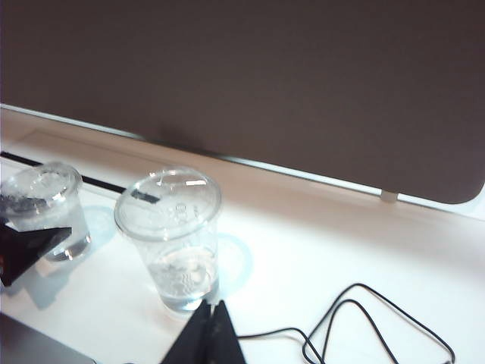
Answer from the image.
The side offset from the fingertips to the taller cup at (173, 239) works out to 2 in left.
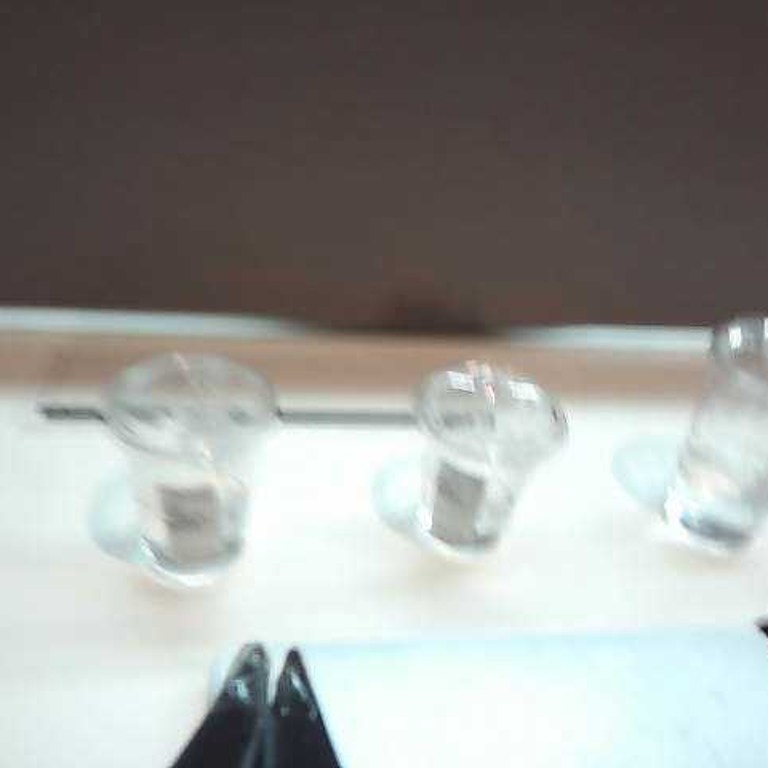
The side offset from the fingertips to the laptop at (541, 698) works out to 4 in right.
